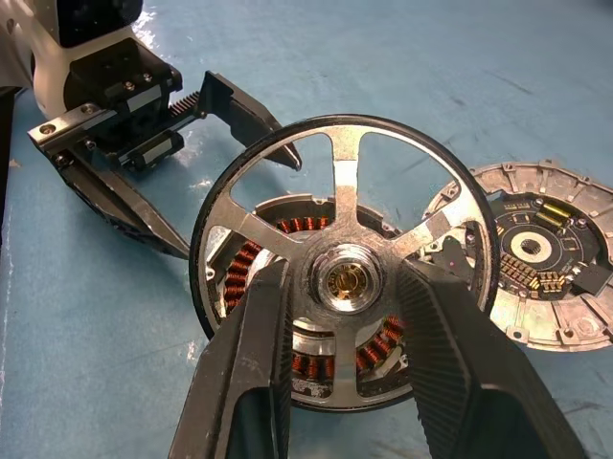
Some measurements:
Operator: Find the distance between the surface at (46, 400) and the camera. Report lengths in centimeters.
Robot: 14.6 cm.
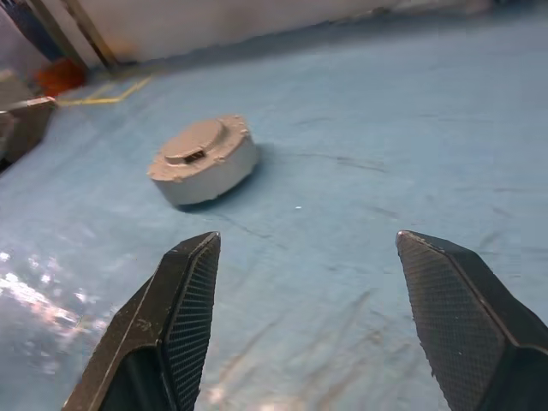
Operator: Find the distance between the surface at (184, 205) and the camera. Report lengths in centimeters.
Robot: 30.0 cm.
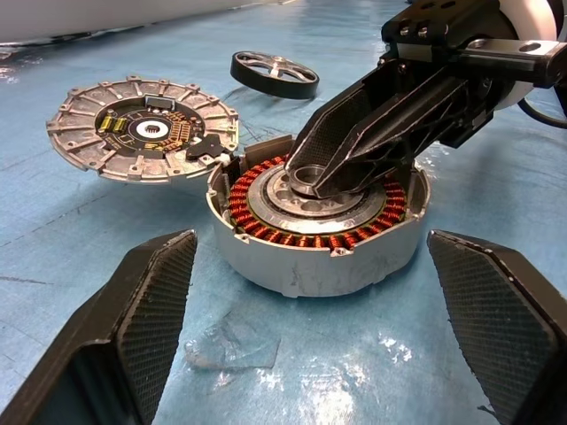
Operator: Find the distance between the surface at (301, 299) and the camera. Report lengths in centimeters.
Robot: 14.2 cm.
